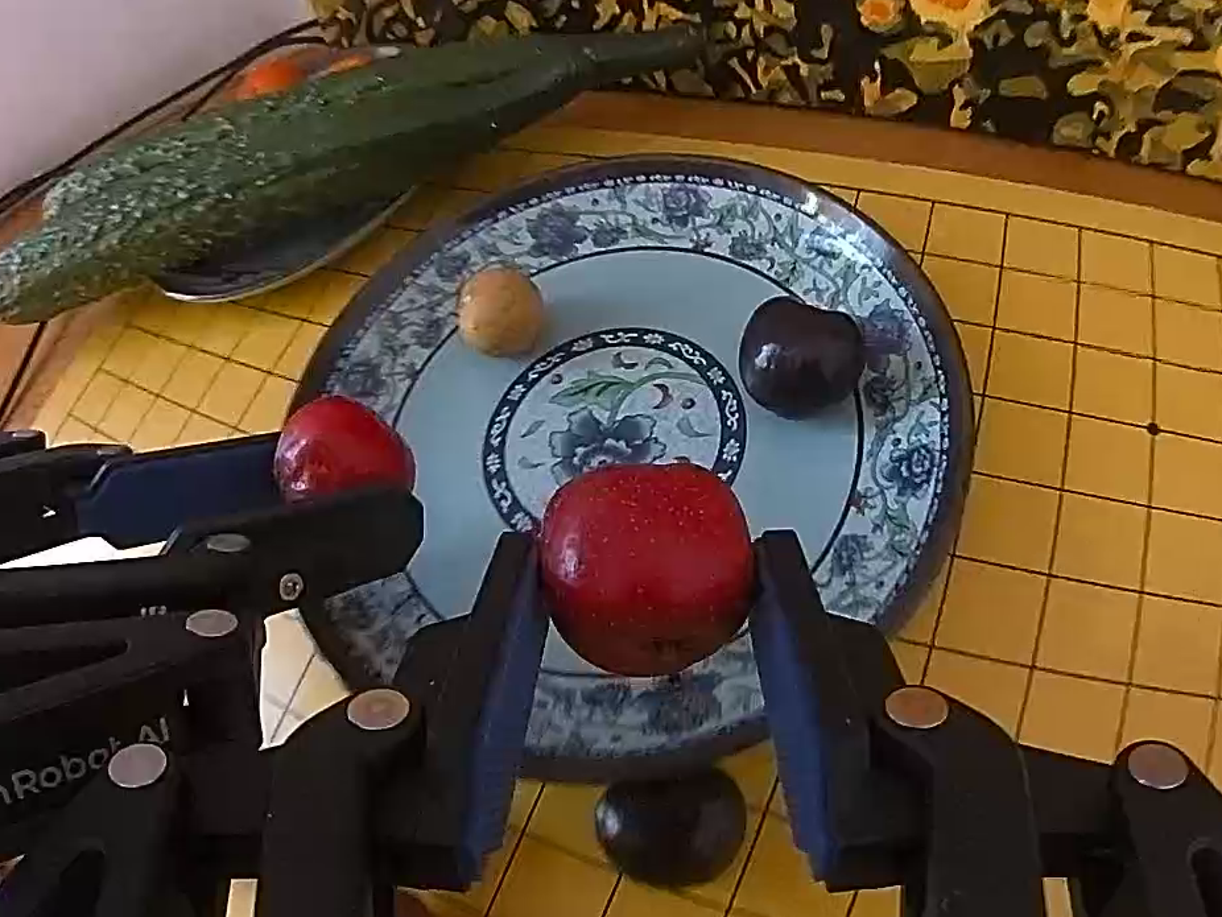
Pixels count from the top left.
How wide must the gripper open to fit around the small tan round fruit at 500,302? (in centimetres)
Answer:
It's about 2.3 cm across.
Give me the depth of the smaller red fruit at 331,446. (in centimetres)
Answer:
15.5 cm from the camera.
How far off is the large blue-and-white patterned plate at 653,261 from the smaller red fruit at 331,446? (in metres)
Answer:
I'd say 0.113 m.
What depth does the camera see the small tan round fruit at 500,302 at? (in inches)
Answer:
Somewhere near 8.2 in.
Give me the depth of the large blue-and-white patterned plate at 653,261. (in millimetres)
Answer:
It's 235 mm away.
